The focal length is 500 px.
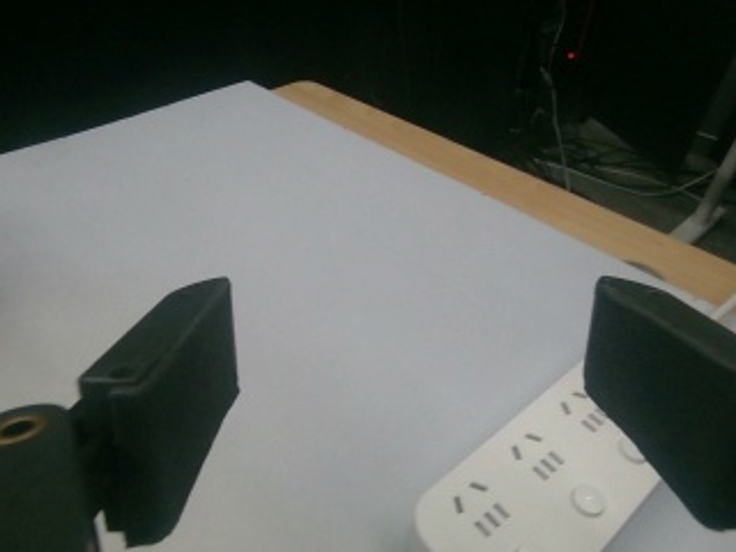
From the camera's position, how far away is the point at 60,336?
334mm

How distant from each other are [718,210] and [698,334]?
1981 mm

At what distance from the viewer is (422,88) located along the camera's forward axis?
1506 millimetres

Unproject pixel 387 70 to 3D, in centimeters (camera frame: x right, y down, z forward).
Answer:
(5.6, -59.0, 143.2)

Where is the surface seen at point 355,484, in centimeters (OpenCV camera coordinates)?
(-0.7, 11.2, 26.8)

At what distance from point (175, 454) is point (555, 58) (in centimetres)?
203.0

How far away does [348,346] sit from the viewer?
340 millimetres

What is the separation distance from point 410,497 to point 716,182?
166.6 cm

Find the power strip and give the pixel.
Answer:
(548, 484)

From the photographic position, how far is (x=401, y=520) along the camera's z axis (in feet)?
0.83

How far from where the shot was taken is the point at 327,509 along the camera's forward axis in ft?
0.84

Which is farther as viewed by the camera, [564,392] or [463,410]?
[463,410]

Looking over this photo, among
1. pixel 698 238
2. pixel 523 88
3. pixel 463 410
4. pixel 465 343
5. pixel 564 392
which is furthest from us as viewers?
pixel 523 88

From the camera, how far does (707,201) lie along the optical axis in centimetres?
156.4

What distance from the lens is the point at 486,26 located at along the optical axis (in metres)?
1.42

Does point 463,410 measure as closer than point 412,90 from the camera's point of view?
Yes

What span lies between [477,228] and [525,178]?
14.4 centimetres

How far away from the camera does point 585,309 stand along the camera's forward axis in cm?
37.4
